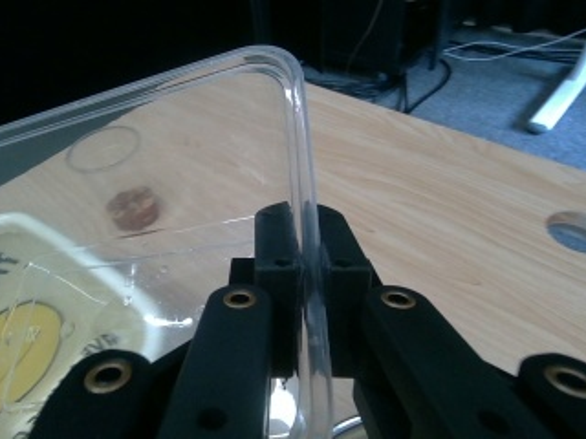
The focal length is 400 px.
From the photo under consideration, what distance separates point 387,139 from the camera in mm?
480

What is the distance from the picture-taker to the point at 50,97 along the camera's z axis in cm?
108.5

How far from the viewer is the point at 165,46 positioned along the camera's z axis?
4.301 ft

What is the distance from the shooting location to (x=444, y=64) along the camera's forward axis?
182.5 cm

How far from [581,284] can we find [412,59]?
60.34 inches

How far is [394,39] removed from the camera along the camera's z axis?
4.913 ft

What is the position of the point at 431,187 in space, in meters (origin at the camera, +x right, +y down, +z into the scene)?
(0.140, -0.033, 0.420)

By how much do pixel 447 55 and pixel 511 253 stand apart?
5.829 feet

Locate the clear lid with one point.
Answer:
[143,165]

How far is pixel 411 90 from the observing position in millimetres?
1701

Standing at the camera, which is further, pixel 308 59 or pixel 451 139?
pixel 308 59

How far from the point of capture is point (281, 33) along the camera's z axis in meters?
1.538

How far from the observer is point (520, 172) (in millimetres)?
427

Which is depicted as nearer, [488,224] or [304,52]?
[488,224]

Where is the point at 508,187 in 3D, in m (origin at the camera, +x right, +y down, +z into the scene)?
(0.211, -0.032, 0.413)

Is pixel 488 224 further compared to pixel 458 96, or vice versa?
pixel 458 96

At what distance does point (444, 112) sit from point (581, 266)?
1353 mm

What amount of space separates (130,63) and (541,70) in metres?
1.611
